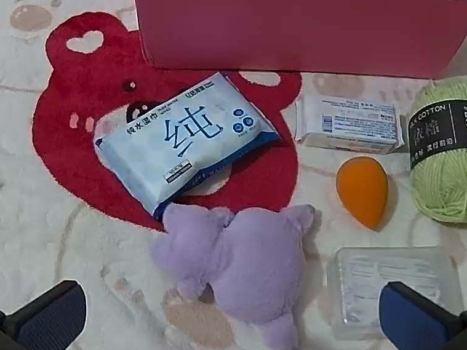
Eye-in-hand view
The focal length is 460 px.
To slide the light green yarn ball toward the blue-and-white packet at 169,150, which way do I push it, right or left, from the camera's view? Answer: left
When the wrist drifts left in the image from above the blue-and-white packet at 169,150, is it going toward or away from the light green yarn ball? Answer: away from
